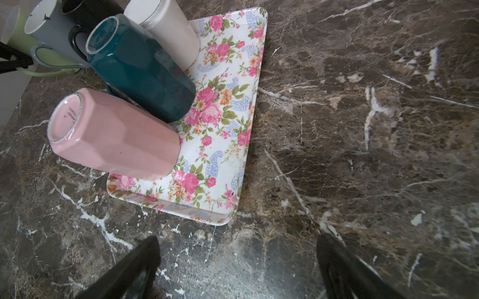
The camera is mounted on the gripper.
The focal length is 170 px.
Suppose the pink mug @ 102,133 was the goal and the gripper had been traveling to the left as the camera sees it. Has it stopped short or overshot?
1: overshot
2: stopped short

2

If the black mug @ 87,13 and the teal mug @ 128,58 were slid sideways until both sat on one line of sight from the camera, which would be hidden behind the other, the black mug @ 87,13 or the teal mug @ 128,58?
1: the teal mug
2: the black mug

2

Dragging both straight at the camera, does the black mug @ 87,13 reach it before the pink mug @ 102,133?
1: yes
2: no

2

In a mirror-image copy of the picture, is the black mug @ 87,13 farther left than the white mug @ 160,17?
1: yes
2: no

2

